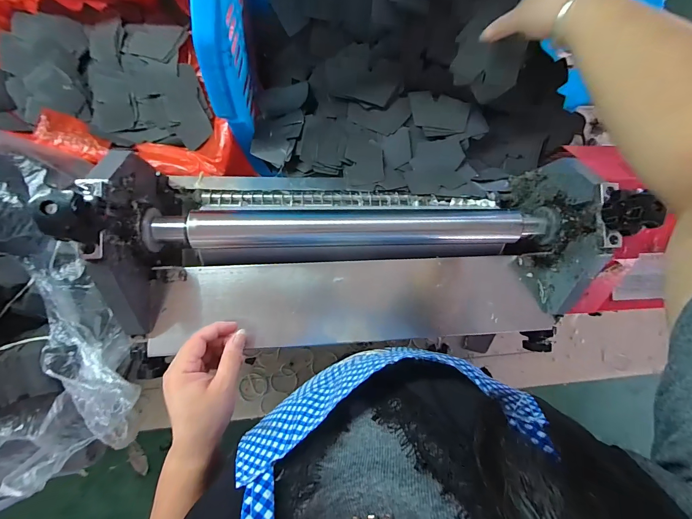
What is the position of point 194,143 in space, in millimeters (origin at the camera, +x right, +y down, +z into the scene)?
(-249, -191, 555)

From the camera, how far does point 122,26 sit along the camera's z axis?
507 millimetres

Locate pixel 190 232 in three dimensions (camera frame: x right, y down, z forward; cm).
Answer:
(-16.5, -2.9, 35.7)

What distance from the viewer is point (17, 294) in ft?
1.289

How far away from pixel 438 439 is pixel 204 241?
30.2 centimetres

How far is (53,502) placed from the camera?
3.535 ft

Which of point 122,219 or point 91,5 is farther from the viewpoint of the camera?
point 91,5

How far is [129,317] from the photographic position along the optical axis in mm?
355

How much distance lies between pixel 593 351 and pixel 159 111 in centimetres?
86.0

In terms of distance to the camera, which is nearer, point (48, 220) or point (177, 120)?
point (48, 220)

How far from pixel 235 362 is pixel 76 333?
190 millimetres

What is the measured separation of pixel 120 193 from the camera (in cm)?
33.0

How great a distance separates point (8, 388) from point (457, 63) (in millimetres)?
646

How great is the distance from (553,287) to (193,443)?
1.463 feet

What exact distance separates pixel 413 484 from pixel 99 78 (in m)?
0.682

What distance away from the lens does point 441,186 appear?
0.476 metres

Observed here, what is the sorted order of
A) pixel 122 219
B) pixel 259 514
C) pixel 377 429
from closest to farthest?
pixel 259 514 < pixel 377 429 < pixel 122 219

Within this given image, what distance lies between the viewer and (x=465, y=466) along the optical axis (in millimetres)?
187

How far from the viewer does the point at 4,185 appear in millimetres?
339

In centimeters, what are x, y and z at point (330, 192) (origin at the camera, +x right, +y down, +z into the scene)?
(-2.1, -9.1, 45.7)

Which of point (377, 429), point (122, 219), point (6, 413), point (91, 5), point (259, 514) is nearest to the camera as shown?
point (259, 514)

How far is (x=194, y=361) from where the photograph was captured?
33.1 centimetres

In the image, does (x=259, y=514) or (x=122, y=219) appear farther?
(x=122, y=219)
